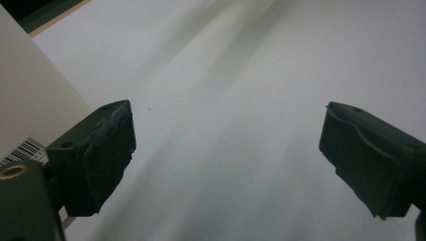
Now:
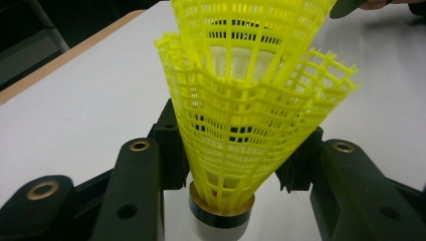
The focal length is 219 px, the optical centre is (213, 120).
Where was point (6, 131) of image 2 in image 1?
[85, 23]
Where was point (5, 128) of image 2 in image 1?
[84, 22]
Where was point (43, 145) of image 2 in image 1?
[115, 28]
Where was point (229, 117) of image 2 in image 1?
out of view
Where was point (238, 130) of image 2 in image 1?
out of view
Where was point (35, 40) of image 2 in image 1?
out of view
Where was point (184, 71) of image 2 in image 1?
out of view
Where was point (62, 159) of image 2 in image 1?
[131, 34]
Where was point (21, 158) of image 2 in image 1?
[100, 36]
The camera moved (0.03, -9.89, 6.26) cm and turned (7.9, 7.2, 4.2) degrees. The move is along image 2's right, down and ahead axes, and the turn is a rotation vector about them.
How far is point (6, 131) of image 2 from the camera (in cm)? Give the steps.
Same point in image 1: (85, 23)
Lens distortion: small
Without the rotation = (85, 23) rotated by (-7.9, -7.2, -4.2) degrees = (46, 61)
Shift in y = 61 - 131 = -70 px
Pixels from centre = 61 - 120 = -59 px
Depth = (focal length * move down - pixels from centre * move ahead) / shift = (219 * (-9.89) - (-59) * 6.26) / (-70) = (-2165.91 - (-369.34)) / (-70) = -1796.57 / (-70) = 25.7 cm
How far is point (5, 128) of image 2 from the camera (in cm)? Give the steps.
Same point in image 1: (84, 22)
Lens distortion: small
Without the rotation = (84, 22) rotated by (-7.9, -7.2, -4.2) degrees = (45, 60)
Shift in y = 60 - 128 = -68 px
Pixels from centre = 60 - 120 = -60 px
Depth = (focal length * move down - pixels from centre * move ahead) / shift = (219 * (-9.89) - (-60) * 6.26) / (-68) = (-2165.91 - (-375.6)) / (-68) = -1790.31 / (-68) = 26.3 cm
